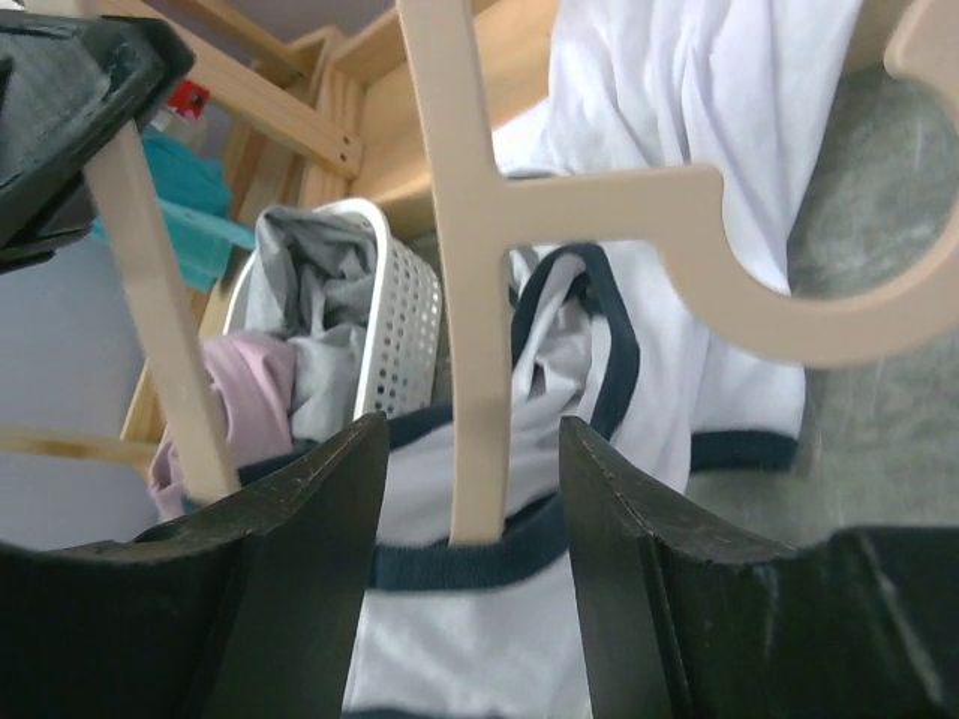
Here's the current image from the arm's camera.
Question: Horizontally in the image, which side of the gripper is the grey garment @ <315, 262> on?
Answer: left

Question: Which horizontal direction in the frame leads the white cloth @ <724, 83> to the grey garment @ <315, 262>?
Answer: left

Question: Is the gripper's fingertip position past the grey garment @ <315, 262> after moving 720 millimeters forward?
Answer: yes

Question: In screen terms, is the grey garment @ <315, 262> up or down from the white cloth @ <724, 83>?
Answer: down

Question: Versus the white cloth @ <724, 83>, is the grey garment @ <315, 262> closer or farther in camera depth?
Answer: farther

